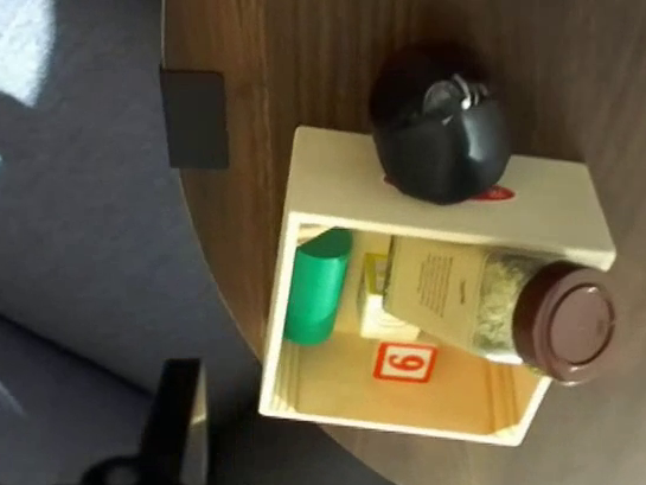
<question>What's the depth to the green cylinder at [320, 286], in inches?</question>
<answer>16.1 in</answer>
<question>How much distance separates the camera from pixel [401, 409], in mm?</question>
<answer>437 mm</answer>
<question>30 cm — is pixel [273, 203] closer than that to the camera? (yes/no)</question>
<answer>No</answer>
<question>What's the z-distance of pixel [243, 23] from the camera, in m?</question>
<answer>0.358 m</answer>
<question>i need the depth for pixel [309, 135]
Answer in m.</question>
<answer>0.381 m</answer>
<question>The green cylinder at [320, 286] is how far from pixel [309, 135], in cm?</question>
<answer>7.3 cm</answer>
